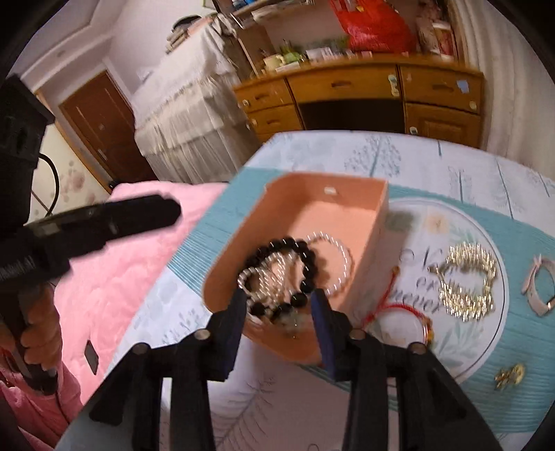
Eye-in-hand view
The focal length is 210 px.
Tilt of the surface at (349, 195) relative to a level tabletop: 86°
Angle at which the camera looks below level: 44°
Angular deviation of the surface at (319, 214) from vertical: 88°
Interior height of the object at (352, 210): 45 millimetres
